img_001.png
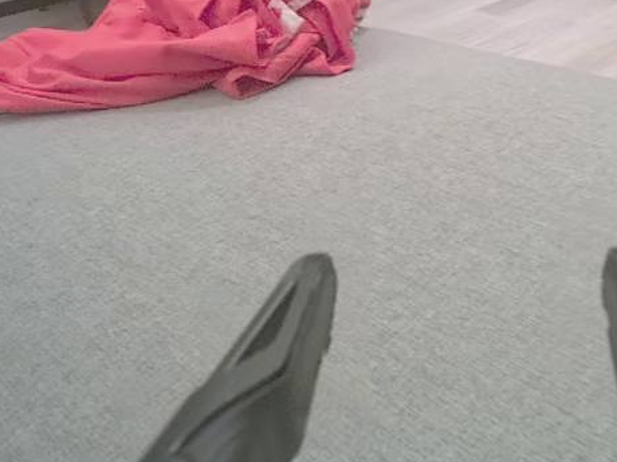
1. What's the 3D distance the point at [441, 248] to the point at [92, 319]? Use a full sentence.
The actual distance between the point at [441, 248] and the point at [92, 319] is close to 0.140 m.
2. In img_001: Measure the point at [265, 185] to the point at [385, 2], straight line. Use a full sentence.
The direct distance between the point at [265, 185] and the point at [385, 2] works out to 1.723 m.
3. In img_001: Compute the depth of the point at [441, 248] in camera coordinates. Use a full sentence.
The distance from the camera to the point at [441, 248] is 0.265 m.
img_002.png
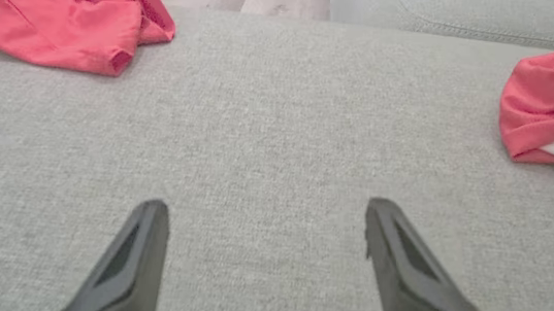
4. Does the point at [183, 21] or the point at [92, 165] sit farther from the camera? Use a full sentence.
Between the point at [183, 21] and the point at [92, 165], the more distant from the lens is the point at [183, 21].
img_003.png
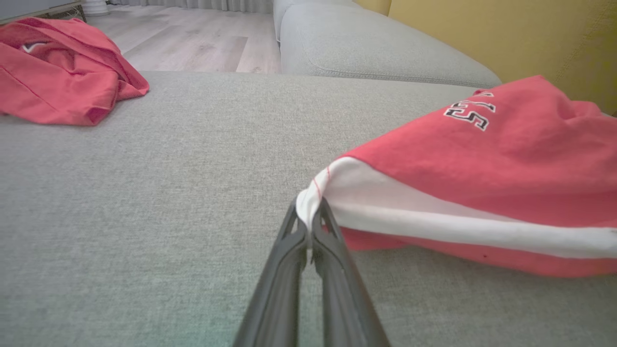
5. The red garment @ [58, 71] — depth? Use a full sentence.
The z-distance from the camera to the red garment @ [58, 71] is 0.217 m.
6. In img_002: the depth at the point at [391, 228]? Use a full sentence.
The range from the camera to the point at [391, 228] is 0.093 m.
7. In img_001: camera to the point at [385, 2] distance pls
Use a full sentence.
Along the camera's viewing axis, the point at [385, 2] is 1.914 m out.
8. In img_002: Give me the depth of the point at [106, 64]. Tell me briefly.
The point at [106, 64] is at a depth of 0.292 m.
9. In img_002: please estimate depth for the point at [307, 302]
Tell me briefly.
The camera depth at the point at [307, 302] is 0.180 m.
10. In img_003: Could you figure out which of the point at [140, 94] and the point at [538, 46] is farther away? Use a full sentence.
Of the point at [140, 94] and the point at [538, 46], the one sitting further away is the point at [538, 46].
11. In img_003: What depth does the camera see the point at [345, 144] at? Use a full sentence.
The point at [345, 144] appears at a camera distance of 0.201 m.
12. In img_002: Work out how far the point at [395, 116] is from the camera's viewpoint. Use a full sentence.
The point at [395, 116] appears at a camera distance of 0.286 m.
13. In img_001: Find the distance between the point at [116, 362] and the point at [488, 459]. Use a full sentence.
The Euclidean distance from the point at [116, 362] to the point at [488, 459] measures 0.141 m.
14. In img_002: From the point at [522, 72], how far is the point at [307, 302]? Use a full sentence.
Measured point to point, the point at [522, 72] and the point at [307, 302] are 0.182 m apart.
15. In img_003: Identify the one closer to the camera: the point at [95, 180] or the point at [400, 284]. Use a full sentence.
The nearer to the camera, of the point at [95, 180] and the point at [400, 284], is the point at [400, 284].
